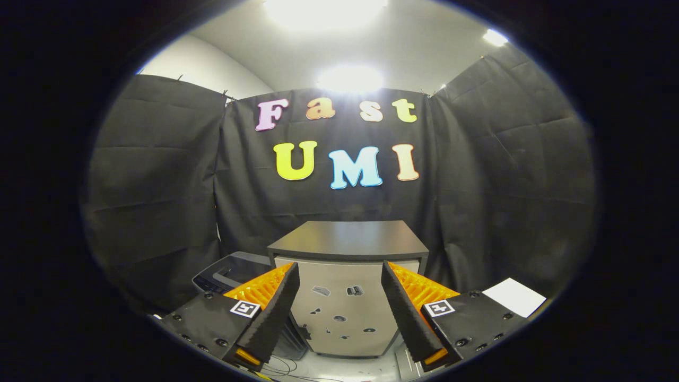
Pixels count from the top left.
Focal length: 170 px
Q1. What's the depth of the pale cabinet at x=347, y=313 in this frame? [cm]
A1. Approximately 36.3 centimeters.

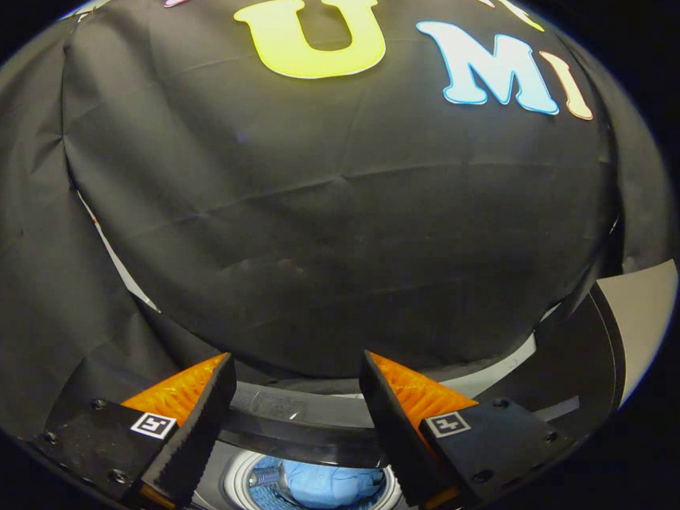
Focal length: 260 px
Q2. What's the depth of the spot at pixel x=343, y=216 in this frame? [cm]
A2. Approximately 60.9 centimeters.

